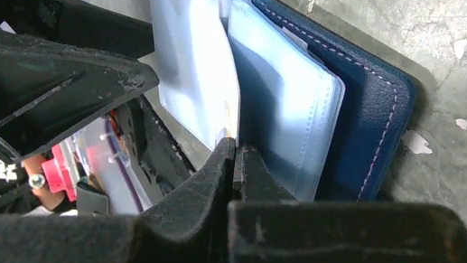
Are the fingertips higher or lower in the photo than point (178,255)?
higher
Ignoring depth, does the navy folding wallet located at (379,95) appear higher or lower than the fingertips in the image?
higher
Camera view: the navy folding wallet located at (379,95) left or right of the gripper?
right
